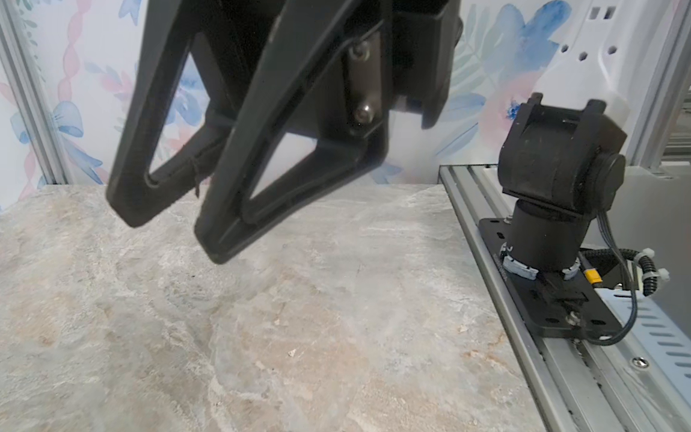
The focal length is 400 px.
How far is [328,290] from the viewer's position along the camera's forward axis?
414mm

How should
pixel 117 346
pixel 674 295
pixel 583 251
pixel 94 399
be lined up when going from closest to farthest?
pixel 94 399
pixel 117 346
pixel 674 295
pixel 583 251

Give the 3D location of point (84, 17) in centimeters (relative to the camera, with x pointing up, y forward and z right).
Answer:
(30.3, 64.5, -43.1)

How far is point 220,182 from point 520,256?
0.385m

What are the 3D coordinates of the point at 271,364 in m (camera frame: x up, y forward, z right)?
(-0.117, 0.321, -0.063)

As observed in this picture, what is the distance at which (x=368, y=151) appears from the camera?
15.0cm

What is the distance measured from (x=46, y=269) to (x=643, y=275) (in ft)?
2.121

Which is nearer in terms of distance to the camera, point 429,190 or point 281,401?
point 281,401

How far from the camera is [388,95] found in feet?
0.478

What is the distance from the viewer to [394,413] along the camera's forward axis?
28.7 centimetres

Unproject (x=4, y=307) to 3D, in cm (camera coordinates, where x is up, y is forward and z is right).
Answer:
(-8.9, 37.6, -36.6)

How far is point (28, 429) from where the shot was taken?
25.2 centimetres

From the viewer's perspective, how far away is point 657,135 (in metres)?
0.690

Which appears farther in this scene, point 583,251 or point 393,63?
point 583,251

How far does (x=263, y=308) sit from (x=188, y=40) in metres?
0.296

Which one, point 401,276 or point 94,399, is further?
point 401,276

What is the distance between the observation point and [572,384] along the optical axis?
322mm

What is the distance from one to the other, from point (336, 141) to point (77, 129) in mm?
767

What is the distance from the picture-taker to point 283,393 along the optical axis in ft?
0.973

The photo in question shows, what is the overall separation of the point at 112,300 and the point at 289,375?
8.61 inches

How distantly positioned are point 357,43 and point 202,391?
10.68 inches

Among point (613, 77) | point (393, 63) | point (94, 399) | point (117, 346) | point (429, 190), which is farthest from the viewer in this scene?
point (429, 190)

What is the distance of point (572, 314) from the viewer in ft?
1.217
